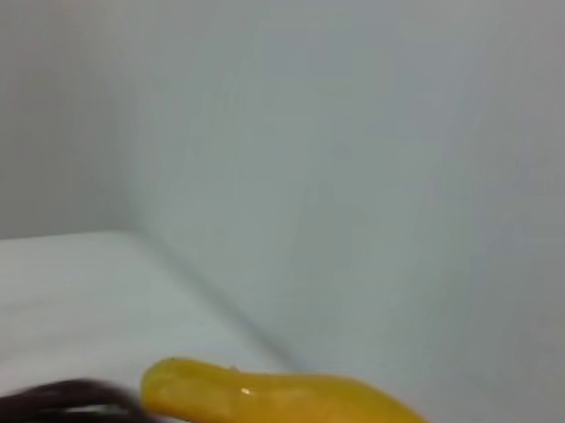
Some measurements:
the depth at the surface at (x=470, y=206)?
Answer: Approximately 458 millimetres.
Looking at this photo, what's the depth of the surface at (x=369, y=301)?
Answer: Approximately 537 millimetres.
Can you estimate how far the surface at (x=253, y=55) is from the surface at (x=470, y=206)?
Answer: Approximately 213 millimetres.
